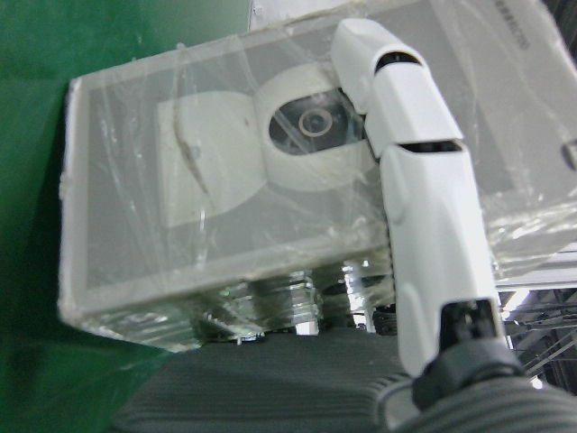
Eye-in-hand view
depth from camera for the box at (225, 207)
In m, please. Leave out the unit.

0.105

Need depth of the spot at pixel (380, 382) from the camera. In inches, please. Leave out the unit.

4.0

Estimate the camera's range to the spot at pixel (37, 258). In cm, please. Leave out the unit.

13.4

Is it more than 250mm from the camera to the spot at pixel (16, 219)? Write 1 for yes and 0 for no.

0

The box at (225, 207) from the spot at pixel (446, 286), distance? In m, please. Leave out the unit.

0.055

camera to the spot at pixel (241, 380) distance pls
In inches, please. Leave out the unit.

4.1

